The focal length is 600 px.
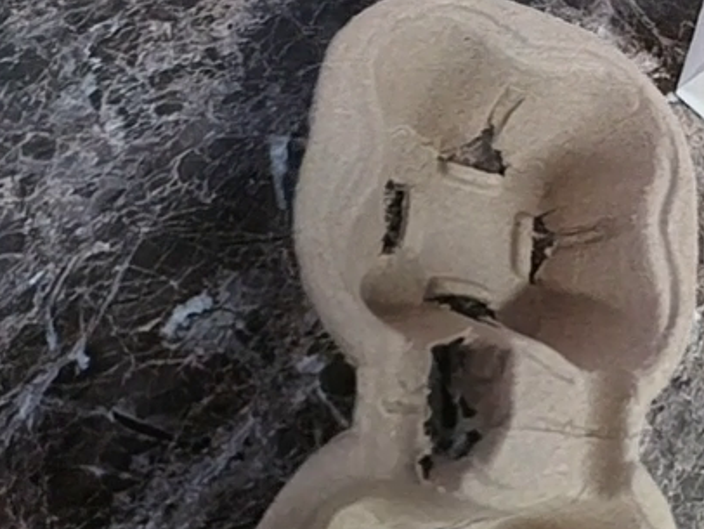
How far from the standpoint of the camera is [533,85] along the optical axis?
0.499 ft

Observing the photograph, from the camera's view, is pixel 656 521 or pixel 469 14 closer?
pixel 656 521

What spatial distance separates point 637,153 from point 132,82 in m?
0.148

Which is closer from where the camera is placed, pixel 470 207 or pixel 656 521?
pixel 656 521

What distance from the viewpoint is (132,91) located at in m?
0.165

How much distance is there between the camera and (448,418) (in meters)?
0.122

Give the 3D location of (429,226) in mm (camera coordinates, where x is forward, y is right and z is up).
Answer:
(171, 22, 11)

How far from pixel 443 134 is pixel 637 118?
2.26 inches

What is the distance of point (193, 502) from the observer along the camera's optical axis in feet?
0.460

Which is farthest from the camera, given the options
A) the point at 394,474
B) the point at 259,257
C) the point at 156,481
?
the point at 259,257

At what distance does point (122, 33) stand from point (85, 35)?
0.012m

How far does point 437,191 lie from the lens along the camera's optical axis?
174 mm

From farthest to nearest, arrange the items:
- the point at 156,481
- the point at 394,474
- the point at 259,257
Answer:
1. the point at 259,257
2. the point at 156,481
3. the point at 394,474

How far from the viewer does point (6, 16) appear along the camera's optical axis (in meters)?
0.163

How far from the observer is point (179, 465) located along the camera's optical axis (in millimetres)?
142

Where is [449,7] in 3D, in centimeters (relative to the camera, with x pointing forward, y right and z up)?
(14.2, 2.4, 6.6)

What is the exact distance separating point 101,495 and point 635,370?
137 millimetres

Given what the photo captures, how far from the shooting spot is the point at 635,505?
0.393 feet

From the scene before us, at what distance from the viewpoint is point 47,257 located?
0.148 meters

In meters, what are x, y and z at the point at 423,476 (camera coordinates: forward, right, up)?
(0.119, 0.015, -0.044)

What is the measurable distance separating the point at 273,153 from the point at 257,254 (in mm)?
30

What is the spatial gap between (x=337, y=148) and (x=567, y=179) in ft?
0.281

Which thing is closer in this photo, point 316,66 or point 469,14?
point 469,14
